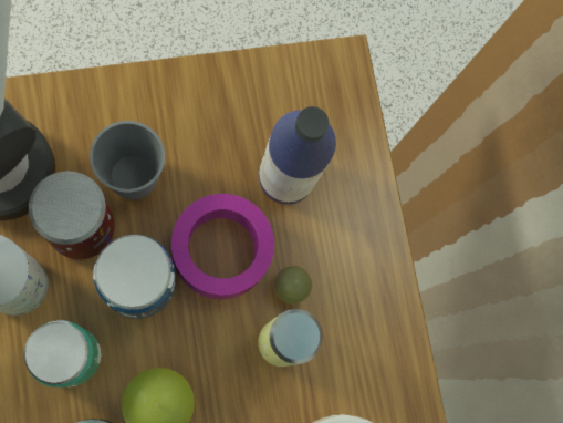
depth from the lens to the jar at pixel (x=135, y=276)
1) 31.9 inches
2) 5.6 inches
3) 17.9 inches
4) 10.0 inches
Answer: 1
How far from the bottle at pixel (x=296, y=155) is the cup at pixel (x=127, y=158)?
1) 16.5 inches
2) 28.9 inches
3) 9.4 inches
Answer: 3
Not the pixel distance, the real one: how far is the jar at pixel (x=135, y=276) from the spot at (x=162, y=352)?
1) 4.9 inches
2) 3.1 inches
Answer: 1
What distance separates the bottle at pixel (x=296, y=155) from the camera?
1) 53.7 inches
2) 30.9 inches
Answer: 2
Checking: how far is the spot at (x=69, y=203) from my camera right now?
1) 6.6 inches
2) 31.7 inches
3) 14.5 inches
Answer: 2
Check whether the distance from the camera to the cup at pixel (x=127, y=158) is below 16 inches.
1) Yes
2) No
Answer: 2
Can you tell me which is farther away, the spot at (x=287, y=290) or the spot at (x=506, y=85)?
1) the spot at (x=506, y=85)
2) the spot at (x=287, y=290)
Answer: 1
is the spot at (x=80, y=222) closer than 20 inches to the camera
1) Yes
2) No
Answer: 2
